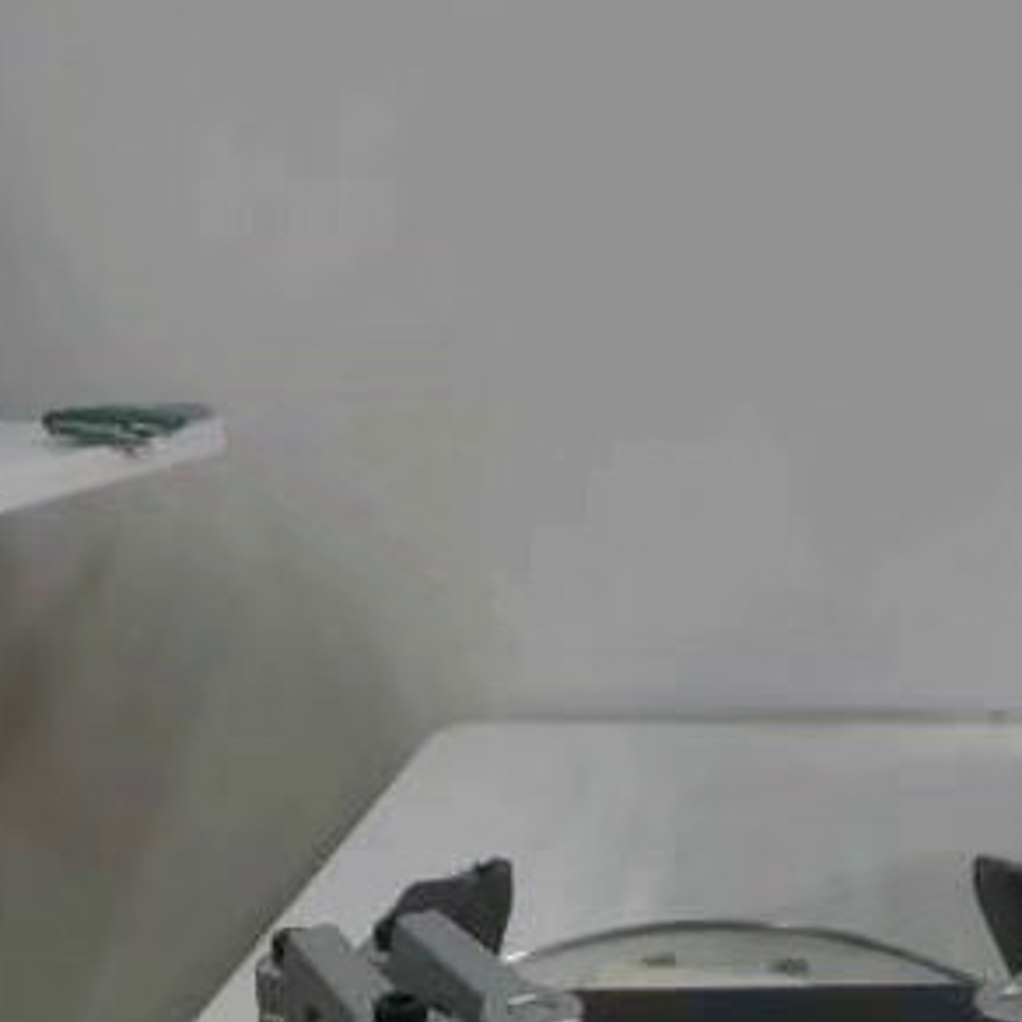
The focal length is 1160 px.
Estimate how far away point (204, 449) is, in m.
0.588
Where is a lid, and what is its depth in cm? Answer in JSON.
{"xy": [694, 953], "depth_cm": 48.6}
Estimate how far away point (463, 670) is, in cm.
77.1
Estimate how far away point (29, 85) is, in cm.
69.1
